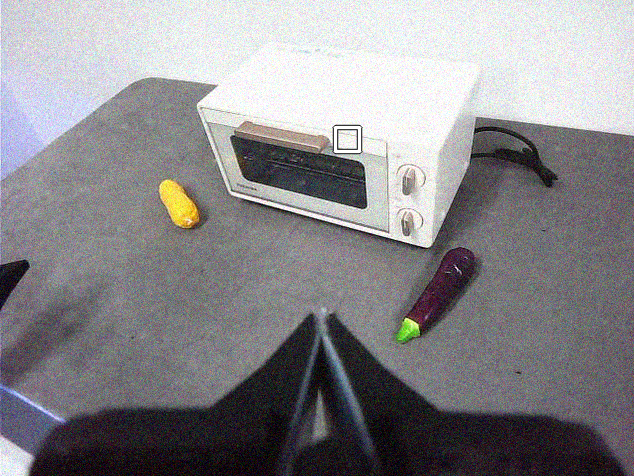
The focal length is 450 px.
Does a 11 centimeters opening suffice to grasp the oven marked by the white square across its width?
No

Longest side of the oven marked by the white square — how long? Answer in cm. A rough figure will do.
41

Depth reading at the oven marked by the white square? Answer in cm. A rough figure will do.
57

